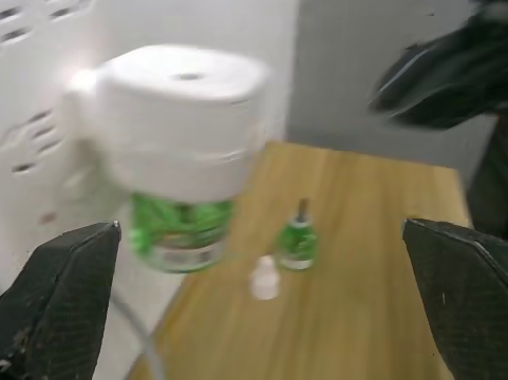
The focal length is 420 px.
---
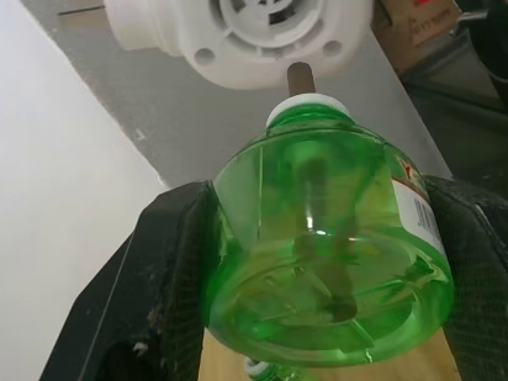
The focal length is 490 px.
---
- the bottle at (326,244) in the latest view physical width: 3.6cm
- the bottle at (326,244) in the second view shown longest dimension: 5.4cm
